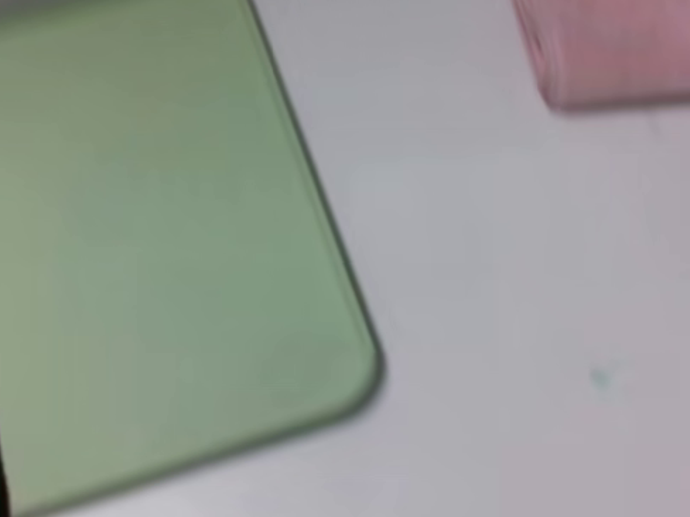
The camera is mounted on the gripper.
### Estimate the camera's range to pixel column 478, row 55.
That's 54.9 cm.

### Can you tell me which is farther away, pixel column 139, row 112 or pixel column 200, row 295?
Farther: pixel column 139, row 112

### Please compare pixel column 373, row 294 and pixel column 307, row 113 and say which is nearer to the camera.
I'd say pixel column 373, row 294.

